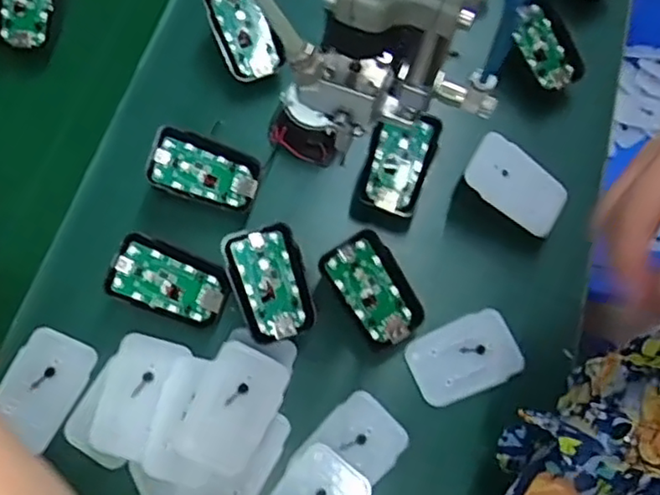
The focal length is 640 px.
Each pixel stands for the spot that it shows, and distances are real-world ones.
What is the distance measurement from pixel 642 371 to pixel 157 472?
0.867 ft

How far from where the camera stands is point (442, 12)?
19.9 cm

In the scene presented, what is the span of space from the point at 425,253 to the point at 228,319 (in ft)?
0.485

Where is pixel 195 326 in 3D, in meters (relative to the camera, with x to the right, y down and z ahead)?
(-0.083, 0.049, 0.394)

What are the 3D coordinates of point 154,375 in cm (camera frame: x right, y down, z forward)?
(-10.6, 7.8, 38.7)

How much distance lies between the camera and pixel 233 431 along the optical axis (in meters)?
0.367

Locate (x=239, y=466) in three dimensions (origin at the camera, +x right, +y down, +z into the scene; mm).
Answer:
(-51, 124, 361)

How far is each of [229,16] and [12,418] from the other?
0.303 meters

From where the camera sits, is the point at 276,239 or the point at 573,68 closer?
the point at 276,239

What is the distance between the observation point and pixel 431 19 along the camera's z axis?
202mm

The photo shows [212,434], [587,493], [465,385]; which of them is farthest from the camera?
[465,385]

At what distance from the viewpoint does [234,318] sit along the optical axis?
400 millimetres

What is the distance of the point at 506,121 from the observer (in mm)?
442

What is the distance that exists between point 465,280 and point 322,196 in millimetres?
119

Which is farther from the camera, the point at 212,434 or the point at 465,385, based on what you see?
the point at 465,385

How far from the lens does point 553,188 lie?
430mm

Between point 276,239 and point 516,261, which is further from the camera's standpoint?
point 516,261

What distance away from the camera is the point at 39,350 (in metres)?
0.396

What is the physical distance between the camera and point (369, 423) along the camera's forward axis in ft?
1.293

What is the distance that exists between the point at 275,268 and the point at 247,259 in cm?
1.9

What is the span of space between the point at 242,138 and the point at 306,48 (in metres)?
0.206

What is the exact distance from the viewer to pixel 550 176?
17.09 inches

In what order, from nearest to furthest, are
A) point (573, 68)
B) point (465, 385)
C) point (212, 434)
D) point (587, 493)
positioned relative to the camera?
1. point (587, 493)
2. point (212, 434)
3. point (465, 385)
4. point (573, 68)
